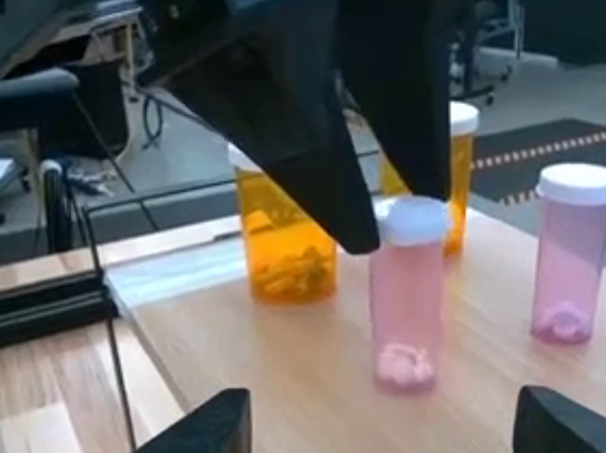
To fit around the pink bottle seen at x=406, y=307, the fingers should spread 2.3 cm.
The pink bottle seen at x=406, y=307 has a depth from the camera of 22.3 cm.
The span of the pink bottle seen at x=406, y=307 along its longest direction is 6.4 cm.
